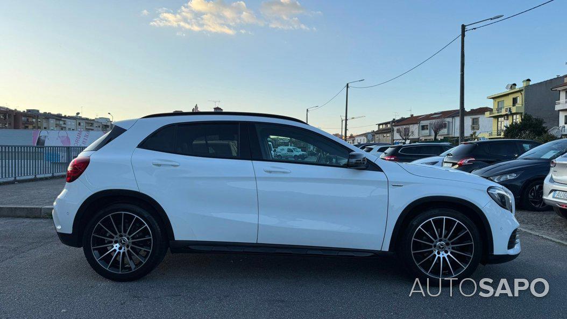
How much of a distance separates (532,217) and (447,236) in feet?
14.7

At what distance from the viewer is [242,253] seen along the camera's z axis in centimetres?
359

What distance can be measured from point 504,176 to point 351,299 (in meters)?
5.69

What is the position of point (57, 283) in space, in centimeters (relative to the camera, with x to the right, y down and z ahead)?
(-219, 120, 354)

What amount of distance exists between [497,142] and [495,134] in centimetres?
6127

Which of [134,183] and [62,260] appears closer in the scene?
[134,183]

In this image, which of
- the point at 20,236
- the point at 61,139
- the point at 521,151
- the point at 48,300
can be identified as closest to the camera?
the point at 48,300

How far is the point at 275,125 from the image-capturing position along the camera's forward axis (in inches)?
148

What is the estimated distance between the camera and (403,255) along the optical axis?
3.51 meters

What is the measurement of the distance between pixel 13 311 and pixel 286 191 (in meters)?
2.43

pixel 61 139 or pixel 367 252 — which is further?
pixel 61 139

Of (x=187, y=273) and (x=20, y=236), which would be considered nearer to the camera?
(x=187, y=273)

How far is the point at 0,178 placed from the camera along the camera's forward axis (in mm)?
10578

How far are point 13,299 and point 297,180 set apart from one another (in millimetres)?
2682

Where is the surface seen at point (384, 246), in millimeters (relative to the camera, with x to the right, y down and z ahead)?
(968, 836, 3502)

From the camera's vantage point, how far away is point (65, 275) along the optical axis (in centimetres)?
374

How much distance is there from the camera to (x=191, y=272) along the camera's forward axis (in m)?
3.89

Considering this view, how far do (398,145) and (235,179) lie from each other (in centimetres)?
1094

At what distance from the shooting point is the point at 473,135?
186 feet

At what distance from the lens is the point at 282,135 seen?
12.2ft

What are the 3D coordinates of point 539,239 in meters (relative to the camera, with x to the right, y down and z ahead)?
(3.68, 1.15, 5.25)

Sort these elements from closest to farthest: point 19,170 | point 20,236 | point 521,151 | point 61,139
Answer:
point 20,236 < point 521,151 < point 19,170 < point 61,139

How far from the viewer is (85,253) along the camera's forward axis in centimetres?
361
